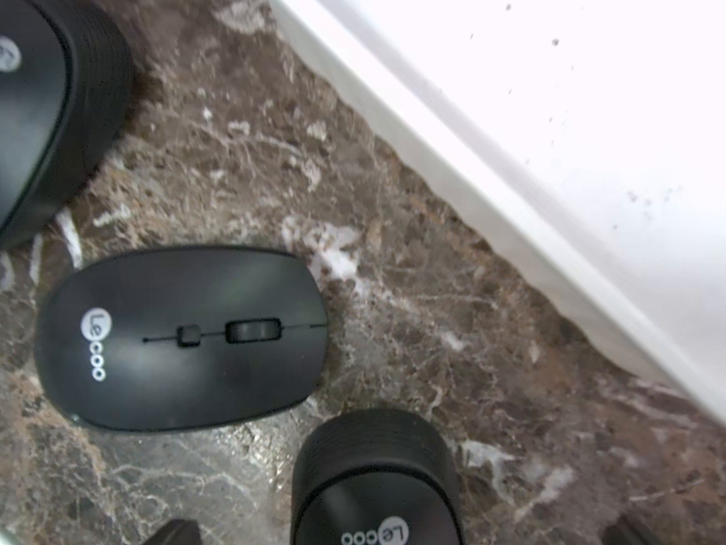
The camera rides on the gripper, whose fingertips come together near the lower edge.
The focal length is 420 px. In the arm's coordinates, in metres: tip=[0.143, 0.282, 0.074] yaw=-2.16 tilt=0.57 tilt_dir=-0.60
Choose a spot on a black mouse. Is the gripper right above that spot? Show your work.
Black mouse: pixel (11, 95)
Where the gripper would land: (397, 499)
Error right in the picture ≈ -0.127 m
Error up in the picture ≈ 0.116 m
Picture right, in the arm's axes = (cos(yaw), sin(yaw)) = (cos(-2.16), sin(-2.16)) = (-0.556, -0.831)
Picture up, in the arm's axes = (-sin(yaw), cos(yaw)) = (0.831, -0.556)
Move = error right * picture right + error up * picture up = -0.127 * (-0.556, -0.831) + 0.116 * (0.831, -0.556) = (0.167, 0.041) m
Goal = tip + move = (0.143, 0.282) + (0.167, 0.041) = (0.310, 0.323) m
Distance to move = sqrt(0.167^2 + 0.041^2) = 0.172 m
Lined up (within 0.02 m)? 0.172 >= 0.02, so no
